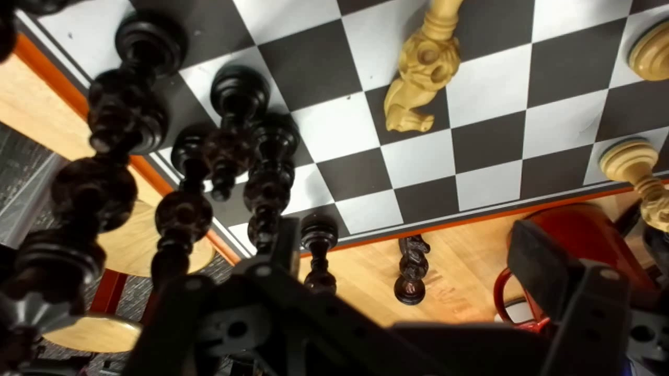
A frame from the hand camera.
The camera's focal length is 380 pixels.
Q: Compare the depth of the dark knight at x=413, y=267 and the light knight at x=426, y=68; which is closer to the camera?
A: the light knight
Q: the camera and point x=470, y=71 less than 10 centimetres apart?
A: no
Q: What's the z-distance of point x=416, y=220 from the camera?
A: 27.1 centimetres
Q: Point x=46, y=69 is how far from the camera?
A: 17.8 centimetres
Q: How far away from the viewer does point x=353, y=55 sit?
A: 17.3 centimetres
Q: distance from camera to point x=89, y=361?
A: 214.8 centimetres
